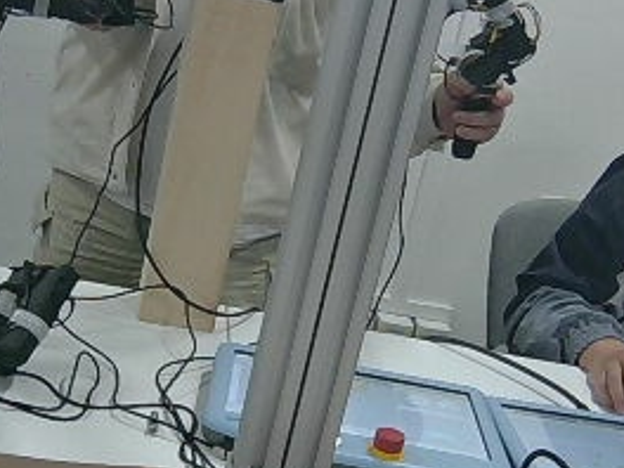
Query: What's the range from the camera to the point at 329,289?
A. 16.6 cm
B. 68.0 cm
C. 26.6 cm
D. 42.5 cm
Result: B
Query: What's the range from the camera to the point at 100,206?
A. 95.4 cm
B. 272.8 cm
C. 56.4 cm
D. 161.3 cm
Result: D
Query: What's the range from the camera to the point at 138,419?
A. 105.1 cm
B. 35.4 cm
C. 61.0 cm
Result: A
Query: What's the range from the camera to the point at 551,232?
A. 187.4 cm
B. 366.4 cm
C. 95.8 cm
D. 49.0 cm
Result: A
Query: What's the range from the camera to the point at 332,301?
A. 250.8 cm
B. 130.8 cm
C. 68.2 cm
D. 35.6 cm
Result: C
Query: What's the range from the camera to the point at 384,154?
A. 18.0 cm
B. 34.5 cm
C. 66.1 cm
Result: C
